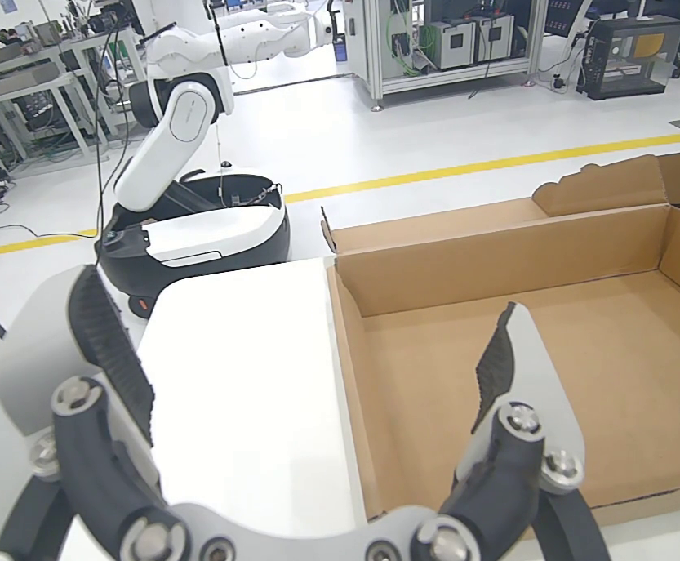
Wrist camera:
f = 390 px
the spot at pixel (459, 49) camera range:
283.5 cm.
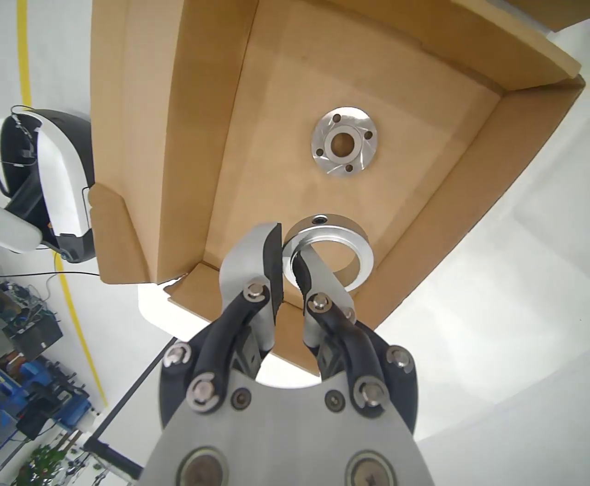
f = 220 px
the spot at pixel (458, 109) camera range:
15.9 cm.
